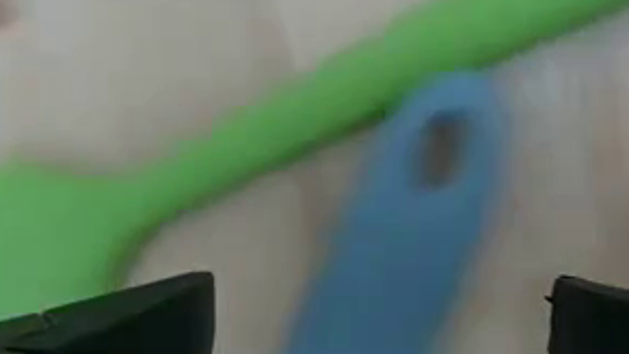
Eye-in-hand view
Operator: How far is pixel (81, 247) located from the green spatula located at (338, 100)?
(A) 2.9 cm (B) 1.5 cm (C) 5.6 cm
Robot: (C) 5.6 cm
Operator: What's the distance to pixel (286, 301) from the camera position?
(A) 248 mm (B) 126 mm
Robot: (B) 126 mm
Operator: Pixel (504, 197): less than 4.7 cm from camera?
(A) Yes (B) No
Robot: (B) No
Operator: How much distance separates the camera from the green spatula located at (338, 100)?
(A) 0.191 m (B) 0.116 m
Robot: (B) 0.116 m
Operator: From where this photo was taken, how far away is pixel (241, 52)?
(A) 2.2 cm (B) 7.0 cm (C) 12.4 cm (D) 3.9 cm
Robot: (C) 12.4 cm
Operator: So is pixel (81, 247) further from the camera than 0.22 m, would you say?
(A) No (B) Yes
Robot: (A) No
